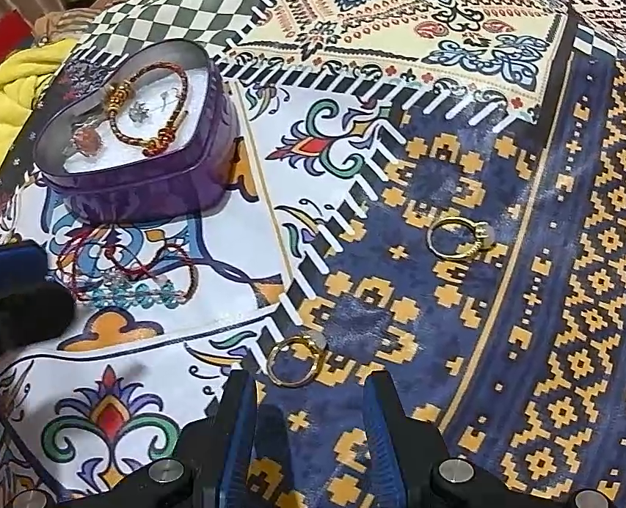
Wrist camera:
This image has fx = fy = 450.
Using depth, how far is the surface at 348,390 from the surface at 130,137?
150 mm.
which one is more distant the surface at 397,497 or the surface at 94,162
The surface at 94,162.
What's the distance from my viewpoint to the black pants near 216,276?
I'd need a view that shows the black pants, and this one doesn't.
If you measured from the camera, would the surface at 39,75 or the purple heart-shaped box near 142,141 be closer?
The purple heart-shaped box near 142,141.
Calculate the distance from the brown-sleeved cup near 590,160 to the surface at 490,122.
I can't find the brown-sleeved cup in this picture.
